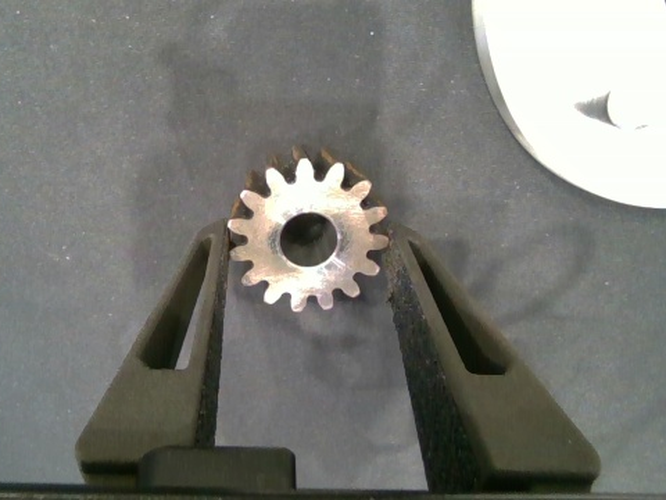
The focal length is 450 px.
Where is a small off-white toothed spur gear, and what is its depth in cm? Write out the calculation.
Pixel: (310, 206)
Edge pixels: (302, 160), (314, 294)
Size in the image = sqrt((314 - 302)^2 + (294 - 160)^2) = 135 px
Actual size: about 3.9 cm
Distance = focal length * actual size / size in the image = 450 * 3.9 / 135 = 13.0 cm
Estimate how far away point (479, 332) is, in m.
0.086
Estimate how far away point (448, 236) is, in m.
0.146
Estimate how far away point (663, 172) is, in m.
0.132
